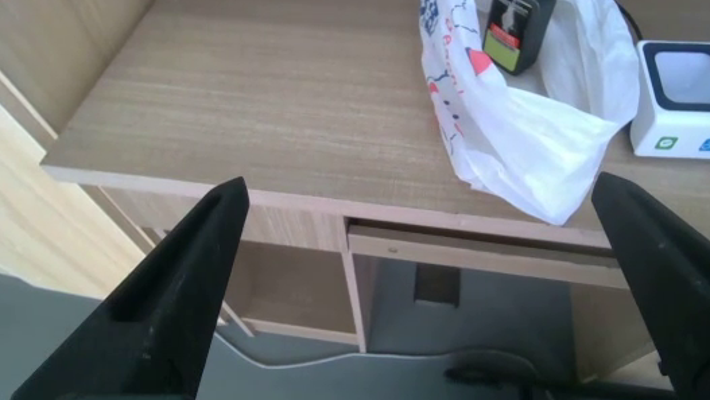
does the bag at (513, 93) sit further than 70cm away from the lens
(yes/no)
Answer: No
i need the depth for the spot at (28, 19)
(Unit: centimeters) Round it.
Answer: 48
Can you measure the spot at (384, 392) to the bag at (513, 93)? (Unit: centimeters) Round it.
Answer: 84
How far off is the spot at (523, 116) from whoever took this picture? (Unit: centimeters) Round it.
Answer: 34
